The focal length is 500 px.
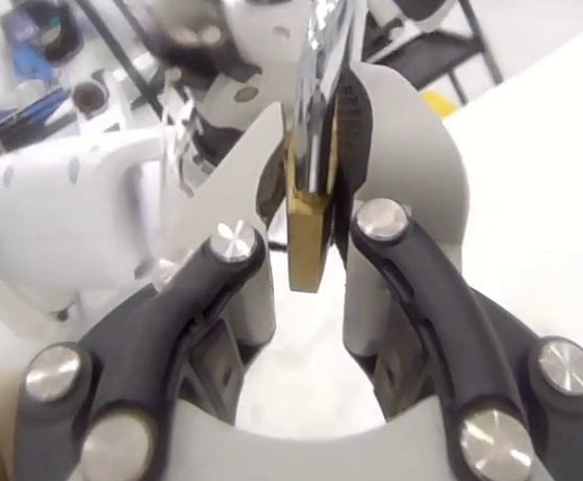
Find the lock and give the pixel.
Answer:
(305, 234)

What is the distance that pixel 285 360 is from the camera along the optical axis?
0.43 metres

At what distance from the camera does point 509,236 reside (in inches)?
15.19

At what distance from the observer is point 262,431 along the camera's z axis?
0.39 metres

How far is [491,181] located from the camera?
447mm
